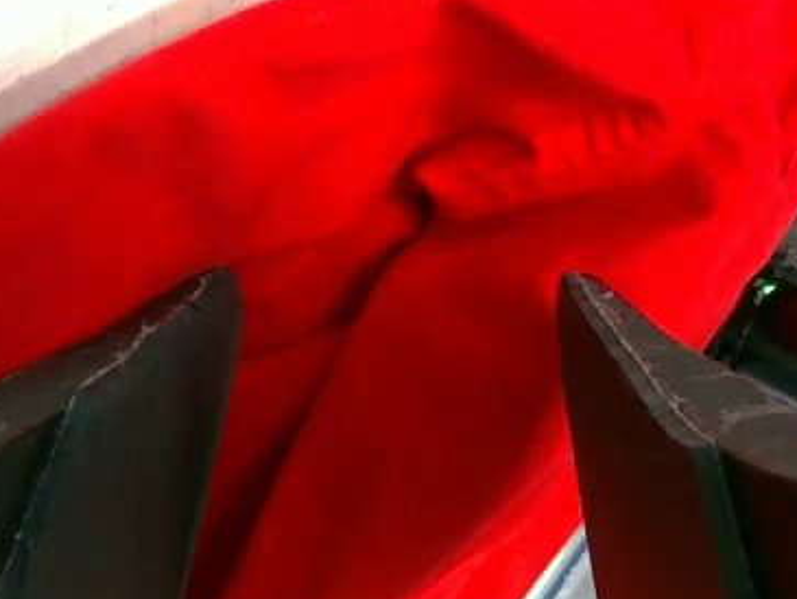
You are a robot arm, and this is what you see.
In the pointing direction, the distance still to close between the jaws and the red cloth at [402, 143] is 2.3 centimetres.
